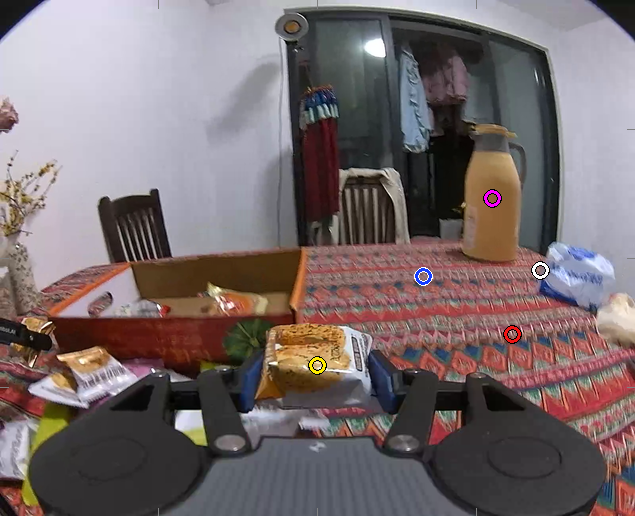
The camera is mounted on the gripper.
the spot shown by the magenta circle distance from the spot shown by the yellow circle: 0.600 metres.
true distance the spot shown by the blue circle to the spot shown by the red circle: 0.227 metres.
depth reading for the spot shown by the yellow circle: 0.112 metres.
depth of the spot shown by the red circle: 0.298 metres.
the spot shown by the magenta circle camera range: 0.531 metres.
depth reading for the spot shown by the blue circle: 0.506 metres.
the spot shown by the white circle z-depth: 0.505 metres.
